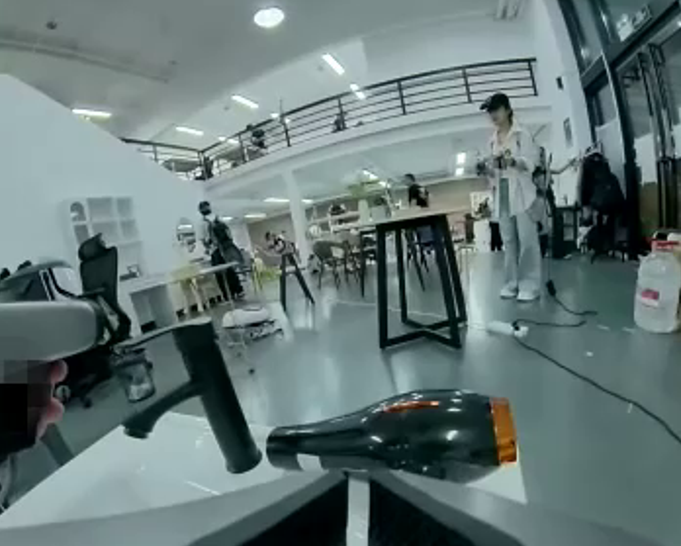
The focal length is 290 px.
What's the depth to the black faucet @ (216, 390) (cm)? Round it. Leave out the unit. 27
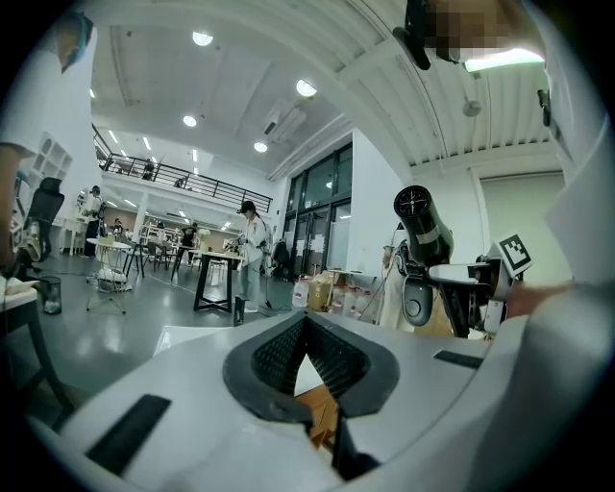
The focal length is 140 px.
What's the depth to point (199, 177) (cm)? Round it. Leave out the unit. 504
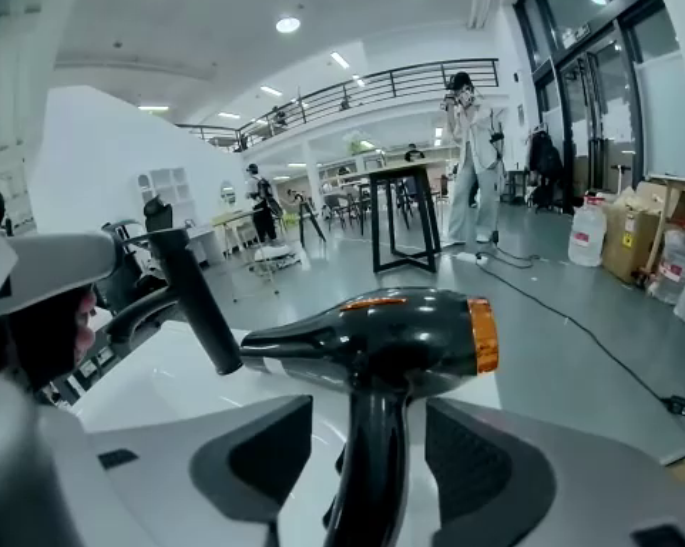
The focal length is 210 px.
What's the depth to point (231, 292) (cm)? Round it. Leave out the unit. 200
